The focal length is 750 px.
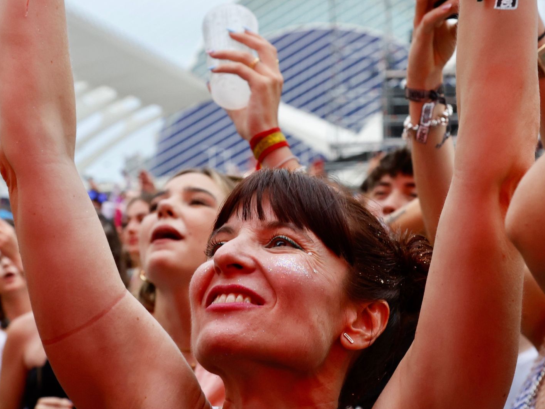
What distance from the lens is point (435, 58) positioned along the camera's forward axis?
78.6 inches

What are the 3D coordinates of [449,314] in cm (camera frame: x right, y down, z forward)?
(29, 18, 122)

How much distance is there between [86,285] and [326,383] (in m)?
0.50

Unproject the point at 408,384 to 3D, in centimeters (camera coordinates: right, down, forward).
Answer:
(24, 31, 132)

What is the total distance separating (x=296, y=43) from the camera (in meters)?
47.1

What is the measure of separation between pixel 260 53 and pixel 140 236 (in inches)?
37.0

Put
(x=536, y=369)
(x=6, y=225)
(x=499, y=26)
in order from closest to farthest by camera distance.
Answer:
(x=499, y=26) < (x=536, y=369) < (x=6, y=225)

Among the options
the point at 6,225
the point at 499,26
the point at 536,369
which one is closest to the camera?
the point at 499,26

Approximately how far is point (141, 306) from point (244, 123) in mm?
969

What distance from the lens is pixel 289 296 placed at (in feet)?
4.56

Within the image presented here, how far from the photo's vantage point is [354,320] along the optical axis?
152cm

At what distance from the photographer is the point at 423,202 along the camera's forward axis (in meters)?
2.15

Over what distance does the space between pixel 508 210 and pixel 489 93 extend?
26cm

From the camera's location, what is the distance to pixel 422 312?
4.24 ft

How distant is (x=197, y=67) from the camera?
53.3m

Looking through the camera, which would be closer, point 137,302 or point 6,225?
point 137,302

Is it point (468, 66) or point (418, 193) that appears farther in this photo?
point (418, 193)

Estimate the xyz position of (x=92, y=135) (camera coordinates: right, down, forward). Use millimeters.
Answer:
(-7446, -2878, 31326)

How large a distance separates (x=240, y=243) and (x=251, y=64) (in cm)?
94

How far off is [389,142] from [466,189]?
802 cm

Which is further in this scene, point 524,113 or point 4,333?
point 4,333

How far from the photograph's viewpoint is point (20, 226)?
1418mm

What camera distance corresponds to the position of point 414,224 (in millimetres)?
2686
